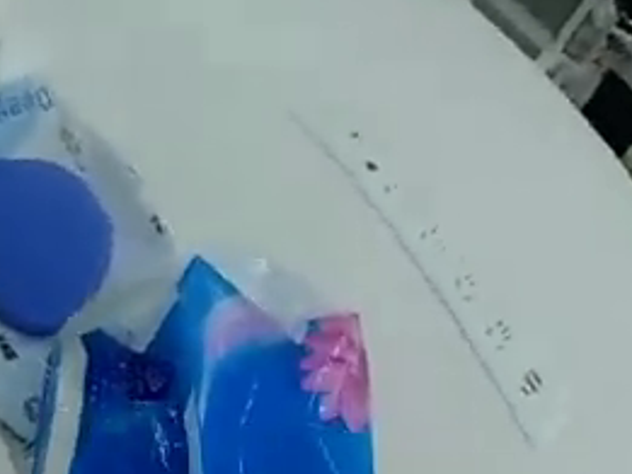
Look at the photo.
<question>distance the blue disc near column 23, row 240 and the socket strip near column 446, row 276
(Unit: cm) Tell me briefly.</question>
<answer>Approximately 27.9 cm.</answer>
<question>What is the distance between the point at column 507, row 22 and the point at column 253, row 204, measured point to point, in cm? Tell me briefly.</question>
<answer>Around 213.5 cm.</answer>
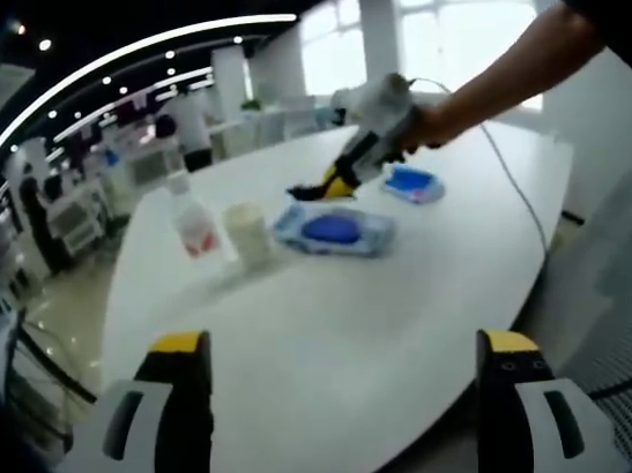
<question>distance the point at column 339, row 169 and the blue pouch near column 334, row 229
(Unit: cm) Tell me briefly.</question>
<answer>Approximately 11.9 cm.</answer>
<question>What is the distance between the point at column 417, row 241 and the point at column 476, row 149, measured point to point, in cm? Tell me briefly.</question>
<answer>Around 70.2 cm.</answer>
